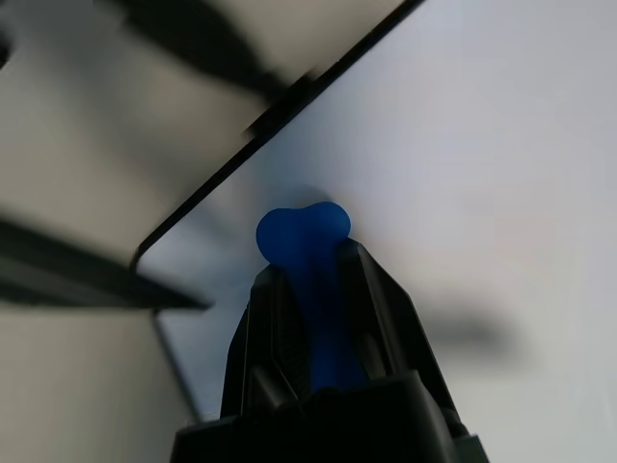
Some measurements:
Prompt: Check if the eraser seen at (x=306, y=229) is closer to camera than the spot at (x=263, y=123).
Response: yes

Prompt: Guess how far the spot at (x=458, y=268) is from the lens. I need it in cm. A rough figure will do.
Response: Looks like 13cm.

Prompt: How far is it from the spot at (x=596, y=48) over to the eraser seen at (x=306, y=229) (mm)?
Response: About 99mm.

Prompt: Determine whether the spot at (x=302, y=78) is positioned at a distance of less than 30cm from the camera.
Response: yes

